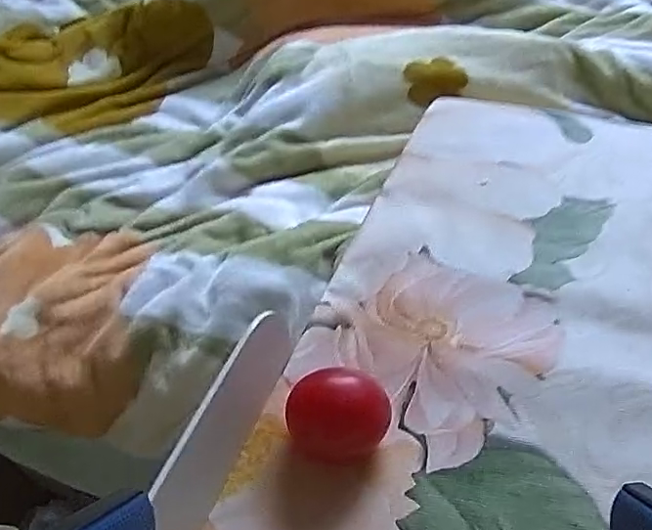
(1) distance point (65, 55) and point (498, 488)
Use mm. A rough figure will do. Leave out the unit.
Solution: 812
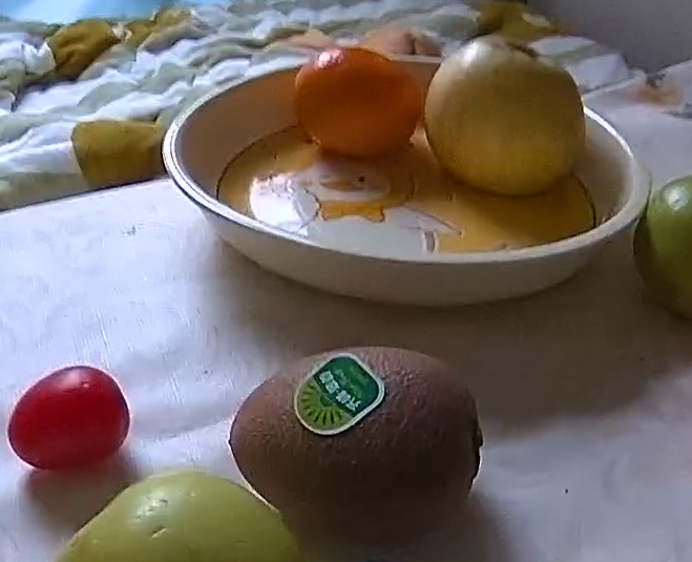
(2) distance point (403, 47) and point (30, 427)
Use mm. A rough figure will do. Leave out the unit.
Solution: 869
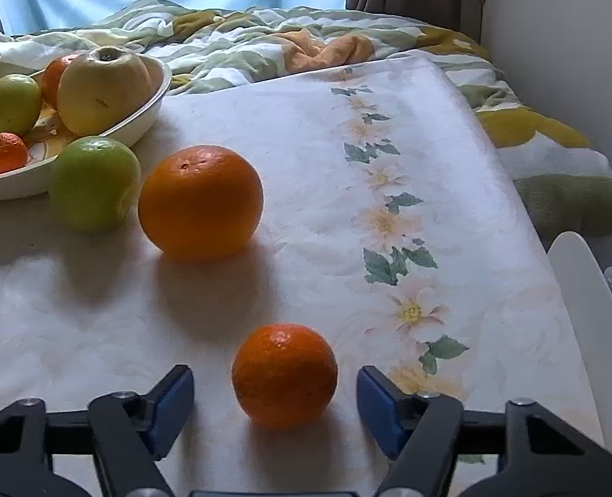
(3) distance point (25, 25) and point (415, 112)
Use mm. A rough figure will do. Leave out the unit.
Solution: 1684
